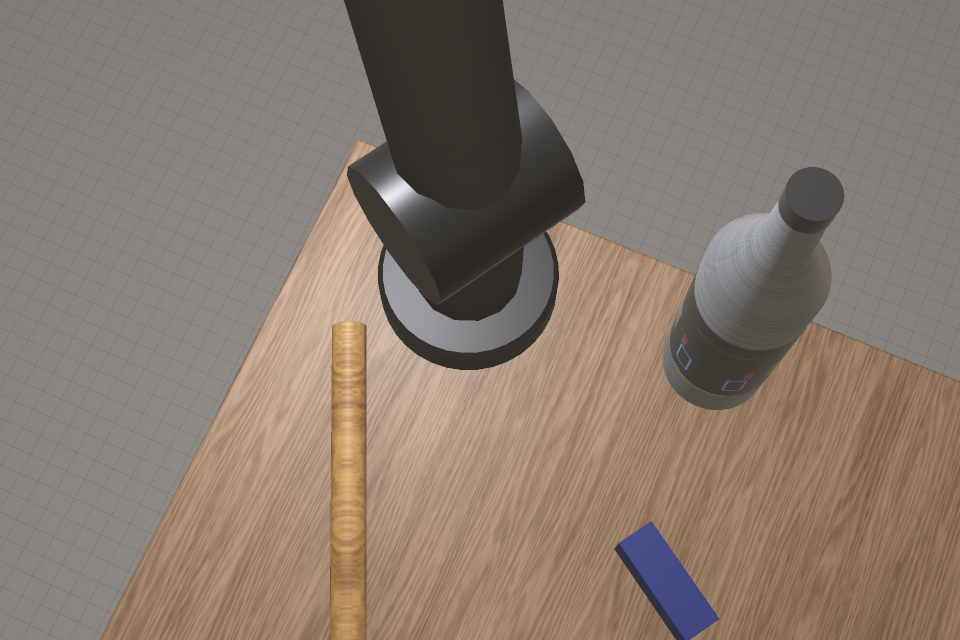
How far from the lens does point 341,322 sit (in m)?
0.927

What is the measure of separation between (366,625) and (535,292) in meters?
0.260

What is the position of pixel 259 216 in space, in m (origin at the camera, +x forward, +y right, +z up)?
(1.716, -0.294, 0.138)

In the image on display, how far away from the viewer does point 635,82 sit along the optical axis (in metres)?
1.777

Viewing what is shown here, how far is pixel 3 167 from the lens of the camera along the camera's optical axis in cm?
174.0

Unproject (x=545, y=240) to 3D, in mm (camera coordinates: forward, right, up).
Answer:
(936, 48, 58)

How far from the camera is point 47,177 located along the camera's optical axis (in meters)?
1.735

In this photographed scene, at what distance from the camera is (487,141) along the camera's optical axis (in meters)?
0.693

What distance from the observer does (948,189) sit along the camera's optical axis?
1726mm

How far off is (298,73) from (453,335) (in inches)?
38.05

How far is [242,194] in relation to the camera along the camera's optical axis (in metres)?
1.726

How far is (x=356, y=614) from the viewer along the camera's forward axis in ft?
2.835

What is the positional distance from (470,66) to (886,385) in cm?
46.1

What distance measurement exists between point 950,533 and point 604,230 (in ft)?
2.837

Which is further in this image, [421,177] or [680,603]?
[680,603]

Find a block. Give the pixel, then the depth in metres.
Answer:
(666, 583), 0.863 metres

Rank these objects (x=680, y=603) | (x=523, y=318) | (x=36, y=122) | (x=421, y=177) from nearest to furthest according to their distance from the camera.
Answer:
(x=421, y=177)
(x=680, y=603)
(x=523, y=318)
(x=36, y=122)

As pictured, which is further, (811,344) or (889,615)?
(811,344)
